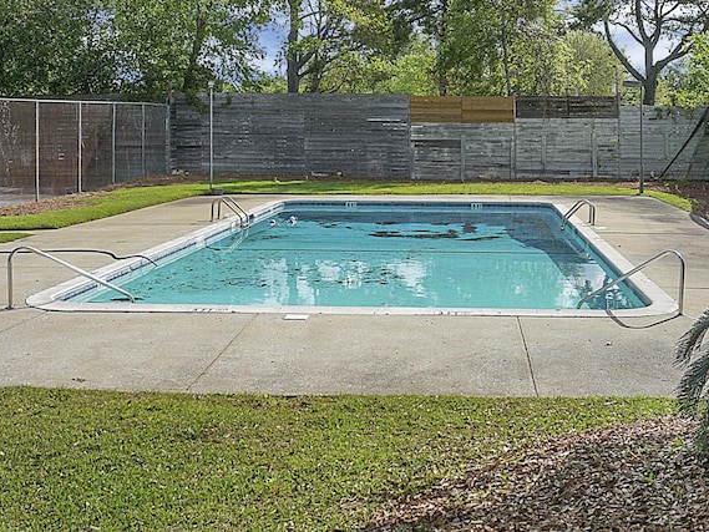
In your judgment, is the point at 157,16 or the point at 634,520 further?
the point at 157,16

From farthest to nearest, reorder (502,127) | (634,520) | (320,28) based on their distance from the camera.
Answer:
(320,28) → (502,127) → (634,520)

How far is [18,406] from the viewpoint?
469 centimetres

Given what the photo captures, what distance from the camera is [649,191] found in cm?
1864

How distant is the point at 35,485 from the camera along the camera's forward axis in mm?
3664

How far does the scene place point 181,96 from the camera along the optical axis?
76.0ft

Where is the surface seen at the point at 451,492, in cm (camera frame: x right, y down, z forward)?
(37, 86, 348)

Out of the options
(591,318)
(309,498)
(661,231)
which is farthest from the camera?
(661,231)

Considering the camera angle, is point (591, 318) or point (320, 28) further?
point (320, 28)

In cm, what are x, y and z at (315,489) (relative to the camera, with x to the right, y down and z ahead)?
(-15, 87, 361)

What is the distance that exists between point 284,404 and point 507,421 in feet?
3.73

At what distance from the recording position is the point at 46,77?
893 inches

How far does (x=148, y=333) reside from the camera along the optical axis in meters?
6.40

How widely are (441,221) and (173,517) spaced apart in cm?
1266

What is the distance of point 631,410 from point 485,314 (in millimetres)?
2525

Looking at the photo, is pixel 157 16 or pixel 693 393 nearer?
pixel 693 393

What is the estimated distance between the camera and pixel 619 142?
71.9 ft

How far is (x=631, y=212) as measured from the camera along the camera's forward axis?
48.0 ft

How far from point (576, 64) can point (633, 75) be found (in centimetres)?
189

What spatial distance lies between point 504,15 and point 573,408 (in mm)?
20727

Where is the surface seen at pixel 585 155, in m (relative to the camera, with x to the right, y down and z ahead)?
(5.54, -2.67, 22.14)

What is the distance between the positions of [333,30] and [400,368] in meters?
22.3

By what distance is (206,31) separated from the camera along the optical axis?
79.1 feet
